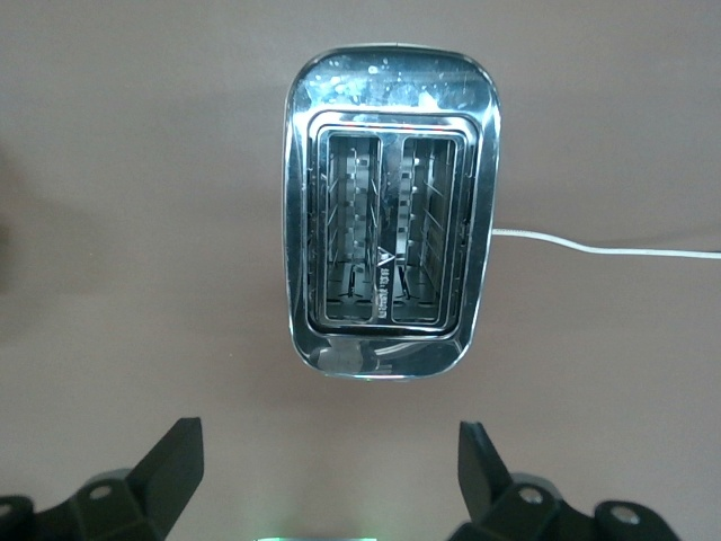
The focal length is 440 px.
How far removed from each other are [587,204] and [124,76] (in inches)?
20.70

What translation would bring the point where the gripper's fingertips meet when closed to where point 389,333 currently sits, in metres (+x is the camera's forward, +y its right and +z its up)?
(0.183, 0.031, 0.012)

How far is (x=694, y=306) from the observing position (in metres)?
0.535

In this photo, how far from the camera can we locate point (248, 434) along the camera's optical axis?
1.933ft

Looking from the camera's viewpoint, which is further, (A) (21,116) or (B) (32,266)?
(B) (32,266)

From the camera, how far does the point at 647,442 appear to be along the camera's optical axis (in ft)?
1.953

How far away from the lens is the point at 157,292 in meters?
0.527

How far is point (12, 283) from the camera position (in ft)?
1.713

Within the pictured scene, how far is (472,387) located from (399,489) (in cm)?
19.2

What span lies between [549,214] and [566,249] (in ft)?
0.159

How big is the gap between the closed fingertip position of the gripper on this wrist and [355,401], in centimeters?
42.5

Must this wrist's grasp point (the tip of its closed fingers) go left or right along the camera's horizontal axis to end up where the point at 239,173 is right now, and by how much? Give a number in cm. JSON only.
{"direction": "left", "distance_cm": 12.7}

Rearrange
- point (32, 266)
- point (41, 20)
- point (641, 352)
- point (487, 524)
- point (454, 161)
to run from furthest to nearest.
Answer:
point (641, 352)
point (32, 266)
point (41, 20)
point (454, 161)
point (487, 524)

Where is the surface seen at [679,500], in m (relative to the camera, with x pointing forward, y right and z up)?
(0.627, 0.459, -0.331)

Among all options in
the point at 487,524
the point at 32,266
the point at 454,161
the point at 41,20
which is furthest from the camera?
the point at 32,266

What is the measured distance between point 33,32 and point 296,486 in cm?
62.5

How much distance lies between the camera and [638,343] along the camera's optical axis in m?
0.549

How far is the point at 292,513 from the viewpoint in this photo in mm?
631

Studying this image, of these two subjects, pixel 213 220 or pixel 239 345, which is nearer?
pixel 213 220

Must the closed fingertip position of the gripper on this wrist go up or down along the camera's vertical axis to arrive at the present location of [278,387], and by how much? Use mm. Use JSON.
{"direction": "down", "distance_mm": 90}

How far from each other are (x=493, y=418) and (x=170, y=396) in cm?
43.0

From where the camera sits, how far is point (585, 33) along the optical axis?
44.4 centimetres

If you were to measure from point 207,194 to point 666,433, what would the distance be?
674 millimetres

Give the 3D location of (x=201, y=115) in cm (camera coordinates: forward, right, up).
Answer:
(46.7, -17.5, 16.9)

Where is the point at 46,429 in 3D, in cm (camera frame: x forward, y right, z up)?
(58.4, -42.8, -21.3)

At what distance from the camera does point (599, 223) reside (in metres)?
0.503

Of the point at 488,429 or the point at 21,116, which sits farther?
the point at 488,429
